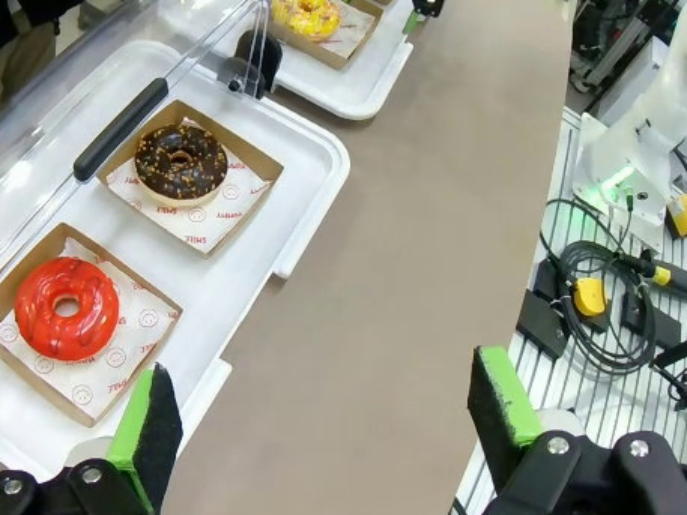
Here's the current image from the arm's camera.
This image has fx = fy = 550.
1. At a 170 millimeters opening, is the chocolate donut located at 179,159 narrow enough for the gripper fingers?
Yes
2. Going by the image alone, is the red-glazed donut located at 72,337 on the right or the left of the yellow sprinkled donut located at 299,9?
Left
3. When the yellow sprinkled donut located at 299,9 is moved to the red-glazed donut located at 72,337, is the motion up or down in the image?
Down
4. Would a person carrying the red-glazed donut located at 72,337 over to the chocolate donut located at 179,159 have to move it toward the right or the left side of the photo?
Right
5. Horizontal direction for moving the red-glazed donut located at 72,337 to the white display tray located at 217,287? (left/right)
Right
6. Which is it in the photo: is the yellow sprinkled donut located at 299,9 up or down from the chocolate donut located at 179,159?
Up
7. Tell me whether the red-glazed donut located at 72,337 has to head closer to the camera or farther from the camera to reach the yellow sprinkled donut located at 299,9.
Farther
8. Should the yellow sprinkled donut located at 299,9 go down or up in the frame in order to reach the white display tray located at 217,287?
Down
